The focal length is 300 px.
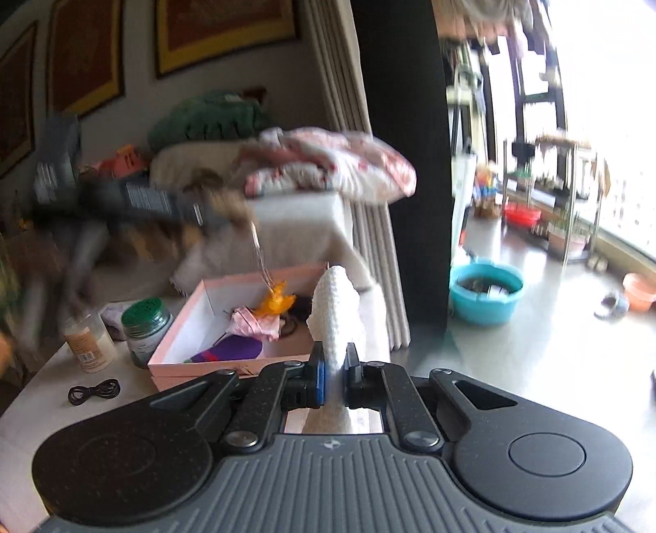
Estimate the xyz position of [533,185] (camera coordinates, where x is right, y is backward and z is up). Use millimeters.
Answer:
(1623, -1968, 656)

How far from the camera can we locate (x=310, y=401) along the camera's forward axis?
3.44 inches

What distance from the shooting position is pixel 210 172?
99.4 centimetres

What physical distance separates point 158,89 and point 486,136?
335.7 centimetres

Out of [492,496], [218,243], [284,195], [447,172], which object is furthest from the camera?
[447,172]

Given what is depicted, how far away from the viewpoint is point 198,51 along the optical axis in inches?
42.24

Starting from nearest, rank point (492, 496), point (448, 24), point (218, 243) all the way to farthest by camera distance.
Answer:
point (492, 496), point (218, 243), point (448, 24)

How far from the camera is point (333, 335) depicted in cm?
11.3

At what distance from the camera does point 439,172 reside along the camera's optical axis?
0.972 metres

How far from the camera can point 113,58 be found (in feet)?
3.474

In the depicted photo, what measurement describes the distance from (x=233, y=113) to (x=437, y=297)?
3.442 ft

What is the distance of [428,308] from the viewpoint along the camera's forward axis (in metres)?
1.188

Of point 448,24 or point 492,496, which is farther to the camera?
point 448,24

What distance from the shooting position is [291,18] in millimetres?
1010

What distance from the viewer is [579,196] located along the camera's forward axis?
5.126 feet

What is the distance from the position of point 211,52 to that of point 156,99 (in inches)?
13.93

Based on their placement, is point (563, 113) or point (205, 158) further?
point (563, 113)

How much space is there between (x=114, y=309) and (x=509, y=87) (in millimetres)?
3765

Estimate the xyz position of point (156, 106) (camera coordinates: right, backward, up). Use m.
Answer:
(-0.825, -1.162, 0.780)

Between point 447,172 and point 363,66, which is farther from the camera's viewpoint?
point 447,172

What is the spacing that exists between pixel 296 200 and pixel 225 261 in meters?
0.168

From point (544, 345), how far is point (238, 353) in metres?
1.226

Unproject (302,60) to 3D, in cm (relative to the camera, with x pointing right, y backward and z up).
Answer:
(-10.7, -108.2, 87.0)
